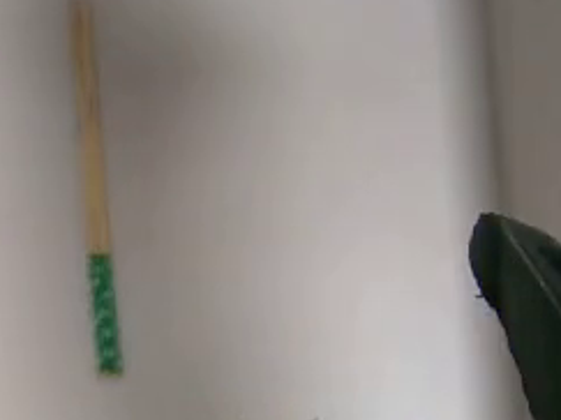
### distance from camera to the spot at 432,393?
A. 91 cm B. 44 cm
B

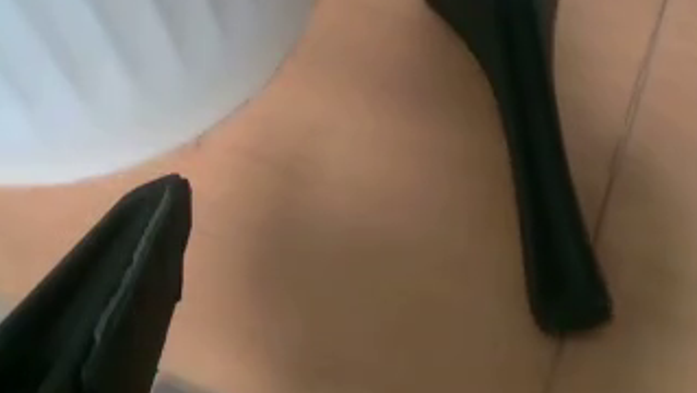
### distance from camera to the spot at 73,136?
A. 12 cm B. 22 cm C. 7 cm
B

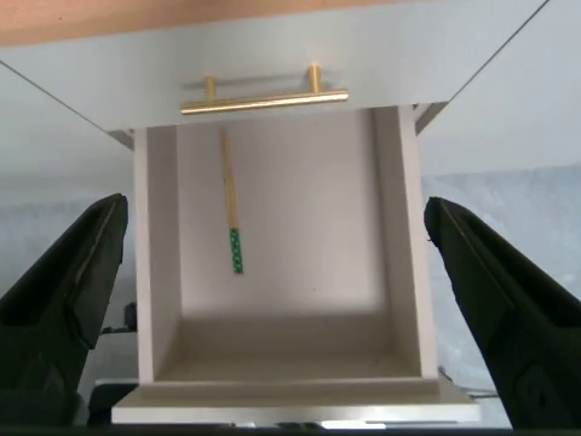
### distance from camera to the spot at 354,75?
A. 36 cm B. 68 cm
A

